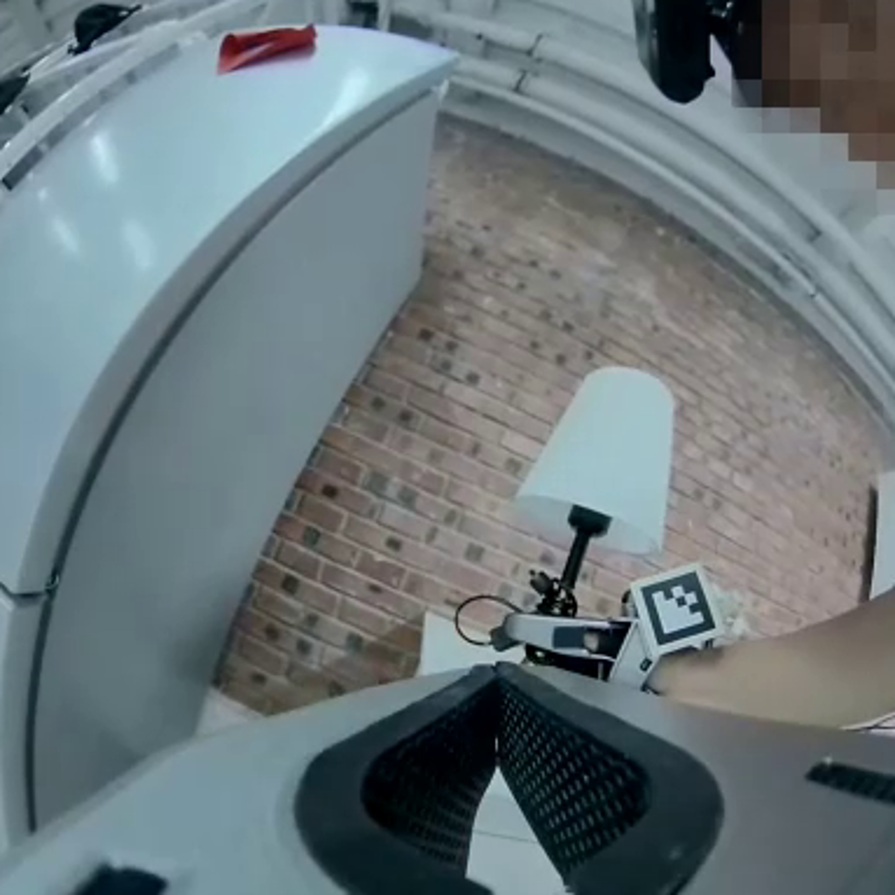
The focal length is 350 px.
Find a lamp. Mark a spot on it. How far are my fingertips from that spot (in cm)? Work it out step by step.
Where the fingertips would meet: pixel (510, 654), depth ≈ 11.0 cm
Lamp: pixel (599, 480), depth ≈ 29.7 cm
Ahead = object depth - fingertip depth = 29.7 - 11.0 = 18.7 cm
Right of the fingertips ≈ 9.0 cm
Down from the fingertips ≈ -6.4 cm
Straight-line distance = √(ahead² + right² + down²) = √(18.7² + 9.0² + (-6.4)²) = 21.7 cm
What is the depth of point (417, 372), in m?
0.857
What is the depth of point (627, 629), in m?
0.290
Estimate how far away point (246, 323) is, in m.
0.331
